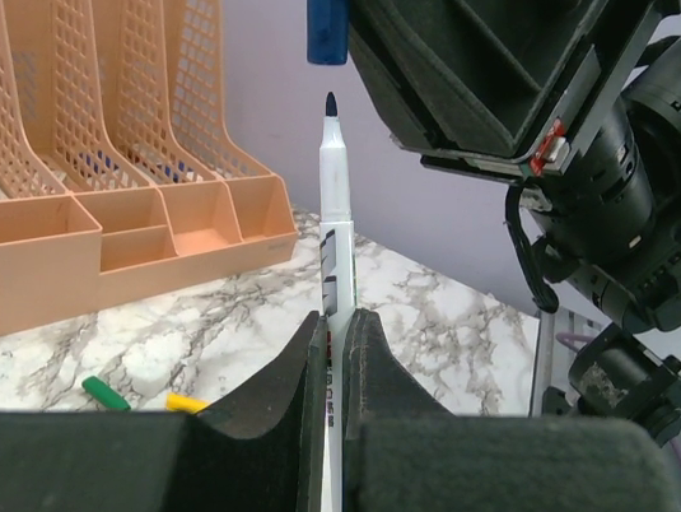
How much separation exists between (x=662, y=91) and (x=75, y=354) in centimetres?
44.4

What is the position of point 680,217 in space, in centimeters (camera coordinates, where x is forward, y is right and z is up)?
(24.6, 17.4, 2.0)

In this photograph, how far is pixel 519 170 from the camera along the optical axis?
0.16 meters

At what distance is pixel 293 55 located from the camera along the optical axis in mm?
741

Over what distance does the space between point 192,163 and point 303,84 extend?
0.785ft

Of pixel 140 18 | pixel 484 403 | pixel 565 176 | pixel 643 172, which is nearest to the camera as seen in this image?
pixel 565 176

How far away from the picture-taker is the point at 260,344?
0.49 meters

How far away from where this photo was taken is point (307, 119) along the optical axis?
0.77 meters

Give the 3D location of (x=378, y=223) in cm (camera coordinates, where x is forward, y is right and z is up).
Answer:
(77.1, 6.0, 5.0)

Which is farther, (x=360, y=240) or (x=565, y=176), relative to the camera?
(x=360, y=240)

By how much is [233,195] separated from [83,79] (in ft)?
0.68

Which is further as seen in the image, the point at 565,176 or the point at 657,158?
the point at 657,158

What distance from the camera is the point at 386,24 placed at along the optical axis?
0.444ft

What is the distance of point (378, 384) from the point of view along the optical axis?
0.09 m

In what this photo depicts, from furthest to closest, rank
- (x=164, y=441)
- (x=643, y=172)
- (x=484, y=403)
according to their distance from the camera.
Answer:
(x=484, y=403) → (x=643, y=172) → (x=164, y=441)

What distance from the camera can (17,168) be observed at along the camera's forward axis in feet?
1.75

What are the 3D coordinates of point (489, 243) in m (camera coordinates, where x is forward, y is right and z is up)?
(0.718, 0.217, 0.018)

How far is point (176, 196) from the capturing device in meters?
0.54

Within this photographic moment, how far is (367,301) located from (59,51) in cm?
46.9

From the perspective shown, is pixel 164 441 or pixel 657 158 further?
pixel 657 158

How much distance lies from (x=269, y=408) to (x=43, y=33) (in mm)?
677

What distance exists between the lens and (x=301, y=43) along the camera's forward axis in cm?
73.0

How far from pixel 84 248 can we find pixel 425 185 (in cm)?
46.3
